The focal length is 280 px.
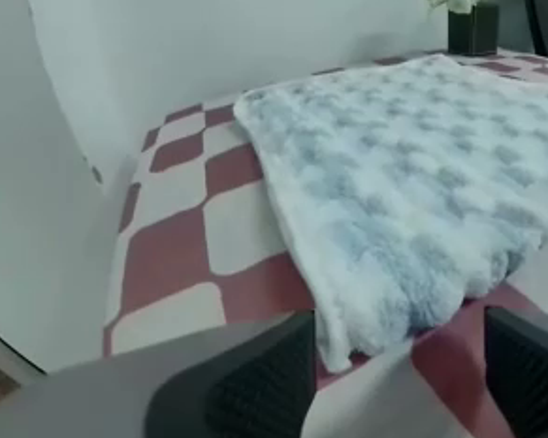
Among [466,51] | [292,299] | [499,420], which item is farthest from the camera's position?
[466,51]

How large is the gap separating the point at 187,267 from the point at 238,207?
0.060 metres

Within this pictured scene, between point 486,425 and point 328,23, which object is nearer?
point 486,425

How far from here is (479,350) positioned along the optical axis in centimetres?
9.8

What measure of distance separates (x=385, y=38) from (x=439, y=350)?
672 mm

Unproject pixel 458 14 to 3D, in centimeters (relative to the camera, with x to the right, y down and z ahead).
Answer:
(35.3, -44.2, 41.3)

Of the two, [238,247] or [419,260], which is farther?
[238,247]

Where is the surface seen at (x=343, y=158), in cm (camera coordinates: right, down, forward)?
(3.7, -3.3, 15.4)

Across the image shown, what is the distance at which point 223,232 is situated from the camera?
0.714 ft

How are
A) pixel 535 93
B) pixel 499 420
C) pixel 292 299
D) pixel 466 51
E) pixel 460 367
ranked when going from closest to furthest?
pixel 499 420 → pixel 460 367 → pixel 292 299 → pixel 535 93 → pixel 466 51

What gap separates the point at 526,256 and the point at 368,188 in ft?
0.282

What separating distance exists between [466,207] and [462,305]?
4.5cm

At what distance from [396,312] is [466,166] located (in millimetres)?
82

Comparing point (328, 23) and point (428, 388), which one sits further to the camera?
point (328, 23)

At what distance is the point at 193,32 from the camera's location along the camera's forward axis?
1.606ft

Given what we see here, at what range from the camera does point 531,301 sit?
97 mm

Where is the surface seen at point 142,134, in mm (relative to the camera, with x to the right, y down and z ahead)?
(-266, -154, 575)

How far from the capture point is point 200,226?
0.760 feet

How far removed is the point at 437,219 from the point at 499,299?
0.051m

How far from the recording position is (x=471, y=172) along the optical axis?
0.378 ft

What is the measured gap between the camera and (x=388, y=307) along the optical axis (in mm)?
113

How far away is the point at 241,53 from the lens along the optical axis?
1.727ft

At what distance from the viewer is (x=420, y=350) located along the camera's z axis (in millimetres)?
109
